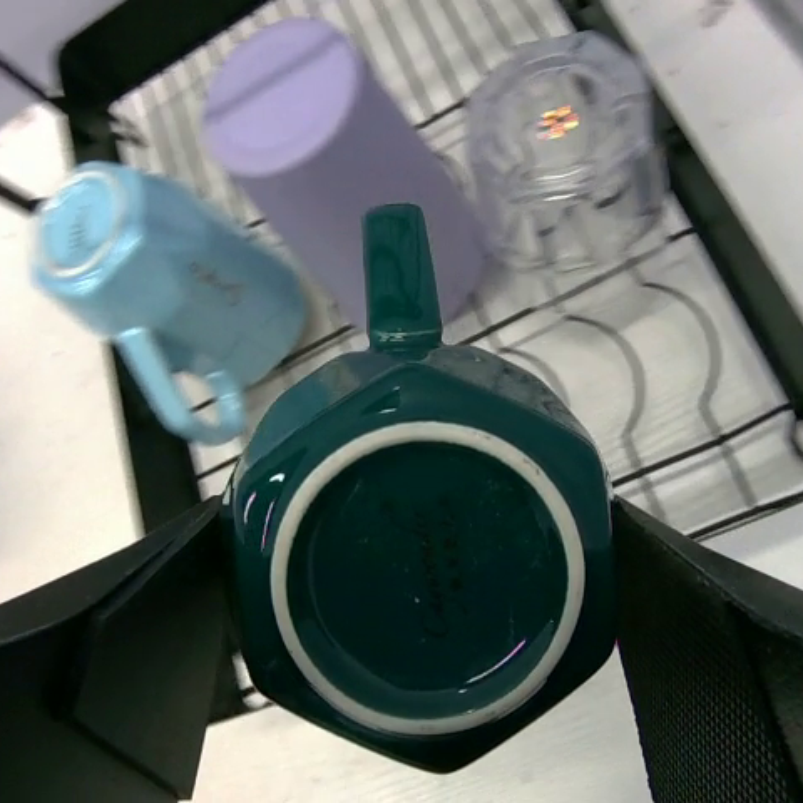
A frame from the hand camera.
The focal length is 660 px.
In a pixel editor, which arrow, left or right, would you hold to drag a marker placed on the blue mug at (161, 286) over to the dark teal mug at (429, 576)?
right

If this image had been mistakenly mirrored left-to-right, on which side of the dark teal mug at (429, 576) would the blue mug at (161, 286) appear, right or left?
right

